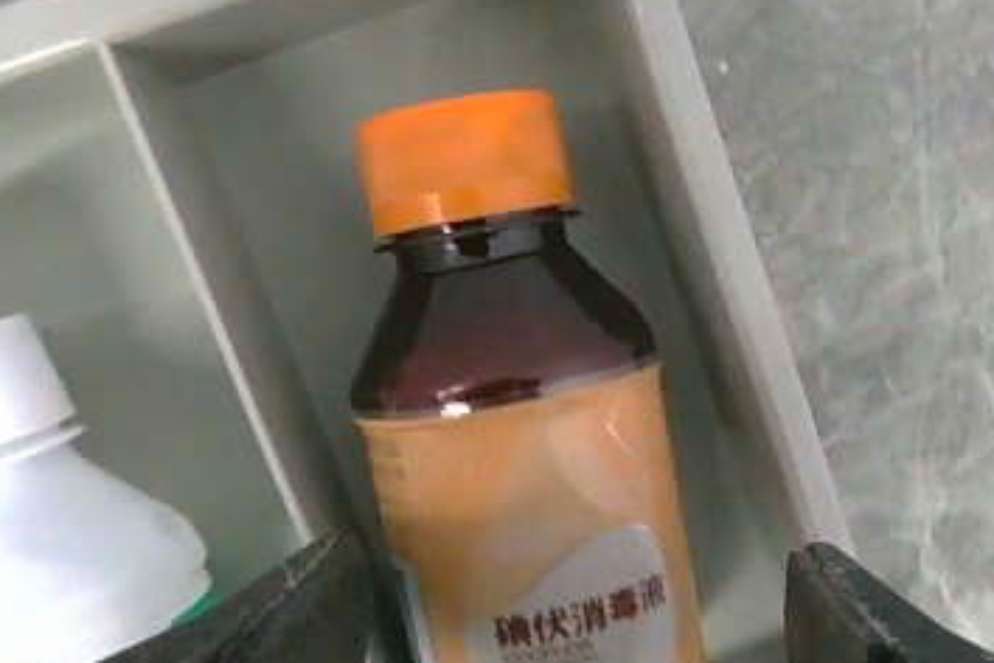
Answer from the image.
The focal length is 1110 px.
<question>How far would my fingertips travel in a straight line to get to the orange-capped brown bottle at [529, 521], in metres?</question>
<answer>about 0.011 m</answer>
